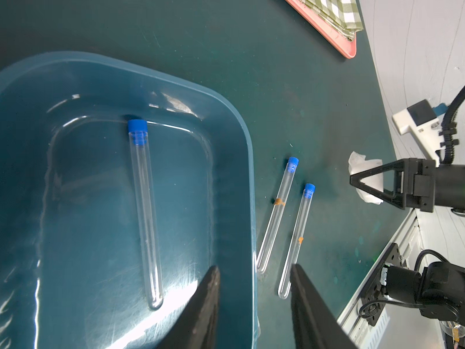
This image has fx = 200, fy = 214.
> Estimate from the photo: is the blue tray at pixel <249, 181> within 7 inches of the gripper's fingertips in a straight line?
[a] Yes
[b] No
a
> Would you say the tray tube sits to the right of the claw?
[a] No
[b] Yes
a
